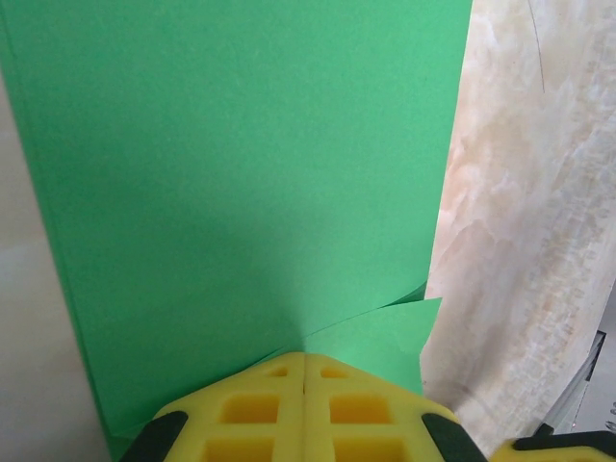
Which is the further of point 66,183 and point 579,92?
point 579,92

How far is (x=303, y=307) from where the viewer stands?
0.089 metres

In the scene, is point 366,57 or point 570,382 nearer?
point 366,57

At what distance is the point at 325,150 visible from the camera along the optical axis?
0.261 ft

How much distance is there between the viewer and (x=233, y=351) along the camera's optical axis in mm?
79

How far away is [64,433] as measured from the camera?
0.060 m

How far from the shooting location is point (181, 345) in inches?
2.75

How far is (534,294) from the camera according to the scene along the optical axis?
222 millimetres

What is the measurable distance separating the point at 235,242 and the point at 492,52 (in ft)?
0.320

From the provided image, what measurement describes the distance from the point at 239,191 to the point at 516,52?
0.359ft

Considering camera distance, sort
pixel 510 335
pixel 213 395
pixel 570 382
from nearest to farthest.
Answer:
pixel 213 395 < pixel 510 335 < pixel 570 382

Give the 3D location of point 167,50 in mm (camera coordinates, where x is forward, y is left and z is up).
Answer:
(53, 19, 26)

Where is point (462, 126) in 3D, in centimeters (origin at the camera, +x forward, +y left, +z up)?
(11.3, -4.8, 3.2)

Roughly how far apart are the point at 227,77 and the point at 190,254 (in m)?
0.030

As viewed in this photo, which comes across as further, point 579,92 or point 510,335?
point 510,335

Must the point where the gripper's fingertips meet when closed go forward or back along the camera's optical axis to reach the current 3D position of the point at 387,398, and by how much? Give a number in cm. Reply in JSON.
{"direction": "back", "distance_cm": 2.4}

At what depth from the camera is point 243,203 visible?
0.230ft

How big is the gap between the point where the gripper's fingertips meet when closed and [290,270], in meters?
0.029

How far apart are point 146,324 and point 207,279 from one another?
0.50 inches

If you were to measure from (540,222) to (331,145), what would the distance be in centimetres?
15.8

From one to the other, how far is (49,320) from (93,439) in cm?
2.5

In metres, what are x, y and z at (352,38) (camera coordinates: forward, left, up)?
(0.075, -0.010, 0.039)

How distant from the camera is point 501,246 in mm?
163

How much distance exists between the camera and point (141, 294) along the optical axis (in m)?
0.062

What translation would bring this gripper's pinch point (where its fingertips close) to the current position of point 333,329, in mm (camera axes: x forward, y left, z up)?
(5, -7, 9)

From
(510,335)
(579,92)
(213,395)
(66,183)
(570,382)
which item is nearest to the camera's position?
(66,183)

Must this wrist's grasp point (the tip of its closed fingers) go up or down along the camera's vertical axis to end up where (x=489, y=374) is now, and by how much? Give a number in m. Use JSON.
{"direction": "down", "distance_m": 0.043}
